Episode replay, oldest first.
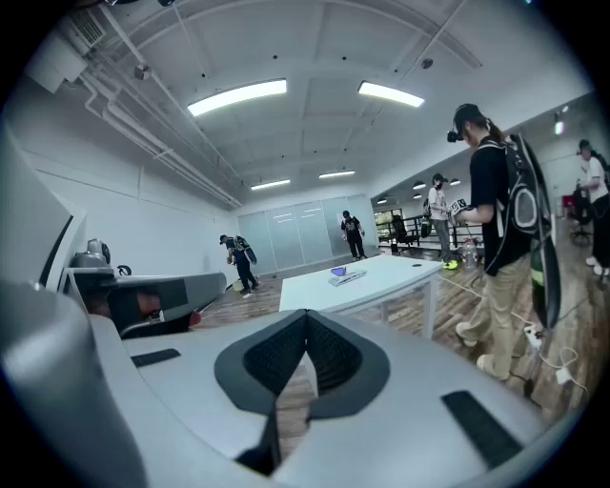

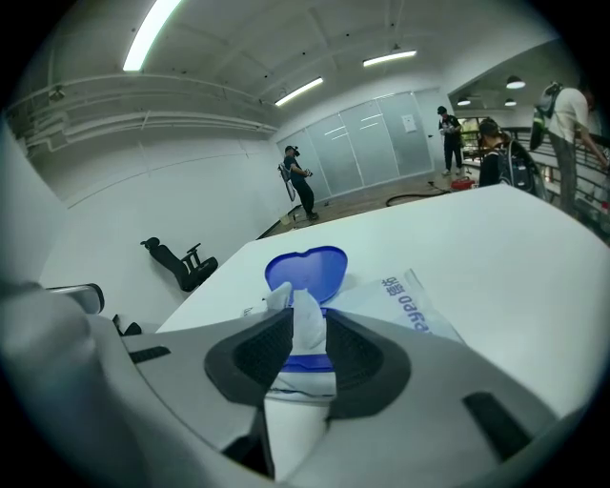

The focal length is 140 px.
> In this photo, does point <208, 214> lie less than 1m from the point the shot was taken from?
no
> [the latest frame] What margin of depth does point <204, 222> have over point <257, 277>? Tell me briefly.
1.9m more distance.
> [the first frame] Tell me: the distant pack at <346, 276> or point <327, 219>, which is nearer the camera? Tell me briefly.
The distant pack at <346, 276> is closer.
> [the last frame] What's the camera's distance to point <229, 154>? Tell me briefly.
I'd say 2.7m.
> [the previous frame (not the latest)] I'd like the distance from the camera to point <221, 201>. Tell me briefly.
About 4.3m.
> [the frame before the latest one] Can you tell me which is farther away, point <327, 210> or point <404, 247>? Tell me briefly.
Point <327, 210>, it's more distant.
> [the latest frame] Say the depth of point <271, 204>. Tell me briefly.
Estimated at 3.7m.
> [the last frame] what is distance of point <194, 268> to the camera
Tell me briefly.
About 1.4m.
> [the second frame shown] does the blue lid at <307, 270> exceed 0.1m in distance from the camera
yes
